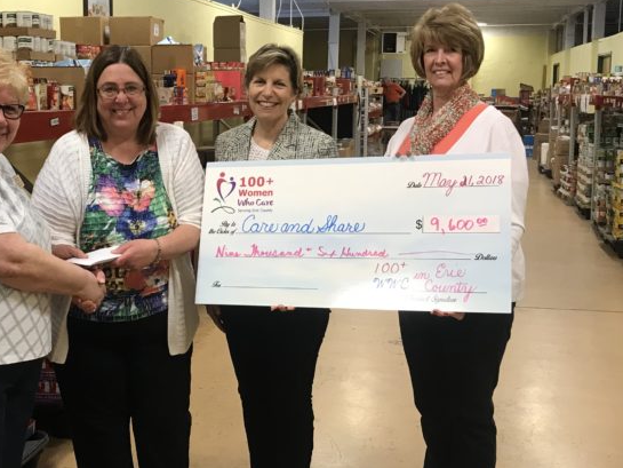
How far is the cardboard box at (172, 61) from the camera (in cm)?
485.9
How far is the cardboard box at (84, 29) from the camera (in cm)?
473.0
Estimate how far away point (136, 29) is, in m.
4.887
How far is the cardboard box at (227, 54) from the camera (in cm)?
735.2
